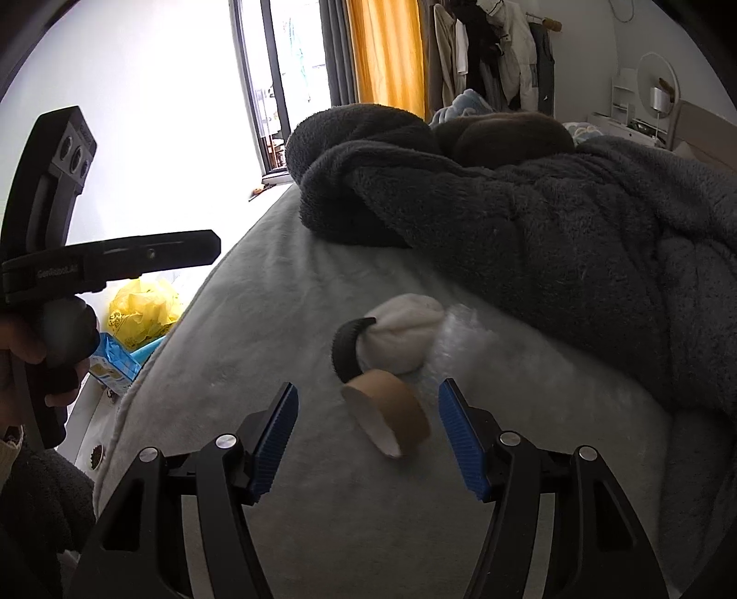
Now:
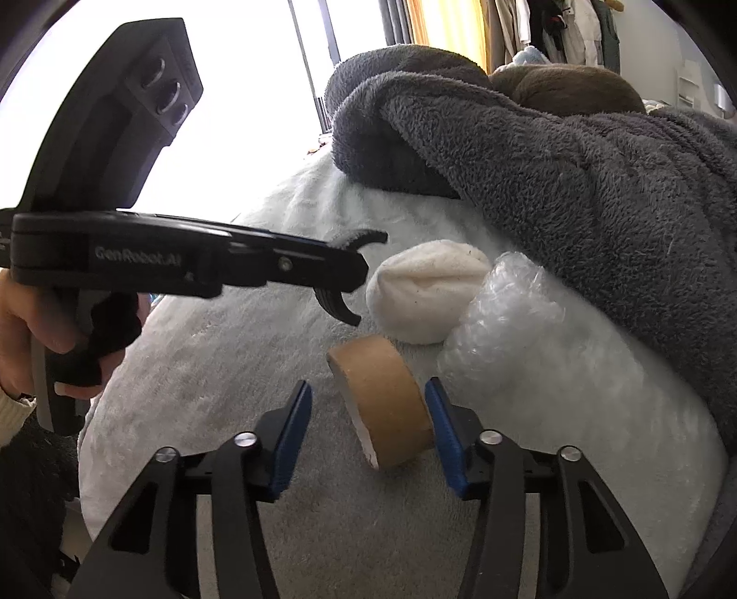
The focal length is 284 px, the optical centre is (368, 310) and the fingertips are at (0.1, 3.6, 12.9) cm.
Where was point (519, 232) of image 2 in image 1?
[463, 277]
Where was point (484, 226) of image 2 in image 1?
[433, 271]
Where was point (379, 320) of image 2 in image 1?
[369, 361]
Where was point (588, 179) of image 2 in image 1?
[517, 229]
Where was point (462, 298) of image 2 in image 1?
[427, 339]
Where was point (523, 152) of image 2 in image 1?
[464, 214]
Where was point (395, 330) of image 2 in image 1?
[384, 366]
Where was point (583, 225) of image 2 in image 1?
[514, 267]
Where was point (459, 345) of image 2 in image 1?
[433, 372]
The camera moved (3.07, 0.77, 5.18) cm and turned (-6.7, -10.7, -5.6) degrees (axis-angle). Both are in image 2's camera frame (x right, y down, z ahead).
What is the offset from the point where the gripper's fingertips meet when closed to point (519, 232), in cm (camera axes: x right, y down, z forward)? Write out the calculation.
Same point in image 1: (463, 277)
Lens distortion: too large to triangulate
Depth ≈ 18.0 cm
Right of the camera ≈ 11.0 cm
Down from the camera ≈ -5.7 cm
From the fingertips = (right, down, depth) − fingertips = (11.0, -5.7, 18.0) − (0.1, 3.6, 12.9) = (10.9, -9.3, 5.1) cm
Between the fingers? no
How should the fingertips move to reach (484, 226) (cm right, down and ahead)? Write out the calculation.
Same point in image 1: (433, 271)
Lens distortion: too large to triangulate
Depth ≈ 22.3 cm
Right of the camera ≈ 10.0 cm
Down from the camera ≈ -7.3 cm
From the fingertips = (right, down, depth) − fingertips = (10.0, -7.3, 22.3) − (0.1, 3.6, 12.9) = (9.9, -10.9, 9.4) cm
Between the fingers? no
